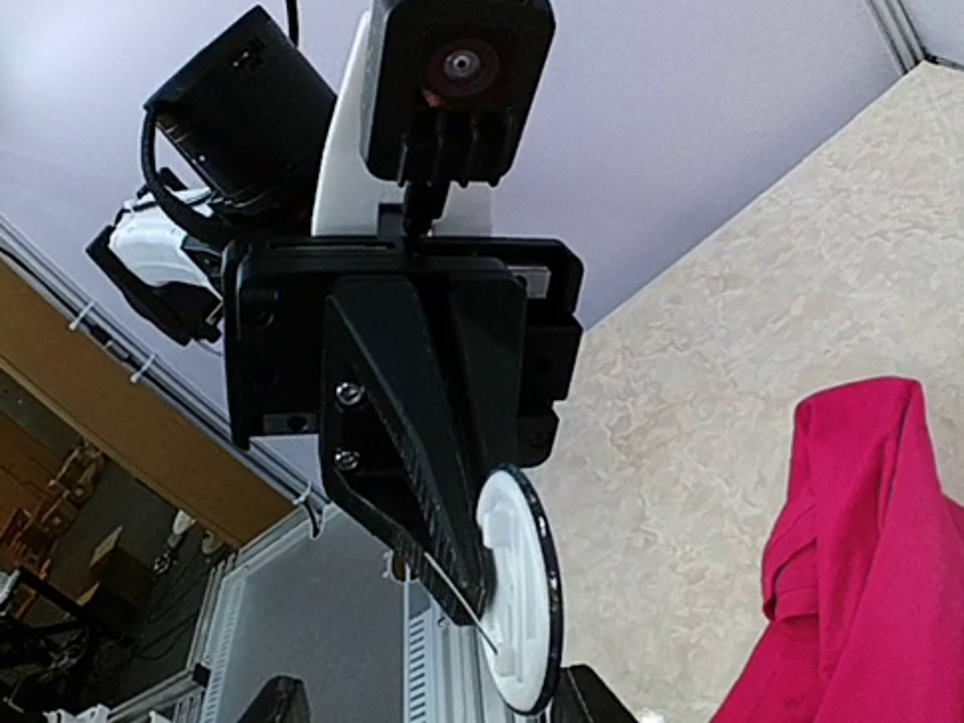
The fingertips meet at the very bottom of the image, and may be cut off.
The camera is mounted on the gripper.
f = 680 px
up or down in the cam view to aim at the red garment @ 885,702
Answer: down
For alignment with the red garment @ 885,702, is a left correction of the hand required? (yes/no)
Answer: no
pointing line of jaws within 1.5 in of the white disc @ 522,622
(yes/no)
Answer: yes
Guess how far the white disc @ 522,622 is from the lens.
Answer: ~4.2 in
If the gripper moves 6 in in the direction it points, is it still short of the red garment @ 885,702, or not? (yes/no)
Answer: no
